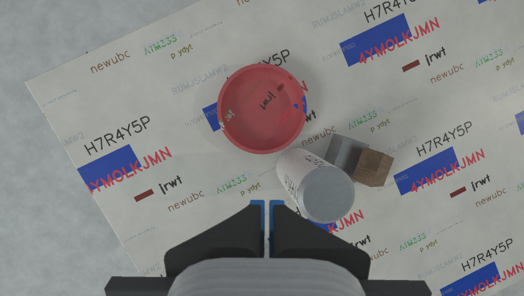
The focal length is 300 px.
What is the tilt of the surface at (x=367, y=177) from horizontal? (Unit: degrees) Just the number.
40
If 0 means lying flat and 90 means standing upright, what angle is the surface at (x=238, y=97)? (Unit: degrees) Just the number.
0
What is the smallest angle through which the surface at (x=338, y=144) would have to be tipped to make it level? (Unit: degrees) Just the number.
89
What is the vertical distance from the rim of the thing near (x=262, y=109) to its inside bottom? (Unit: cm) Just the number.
1.8
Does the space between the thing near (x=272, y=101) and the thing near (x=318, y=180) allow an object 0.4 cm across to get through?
yes
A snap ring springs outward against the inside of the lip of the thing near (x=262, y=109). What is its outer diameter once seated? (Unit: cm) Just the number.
9.9
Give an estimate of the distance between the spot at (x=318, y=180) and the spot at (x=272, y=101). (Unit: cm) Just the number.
15.1
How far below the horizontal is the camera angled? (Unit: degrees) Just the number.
80
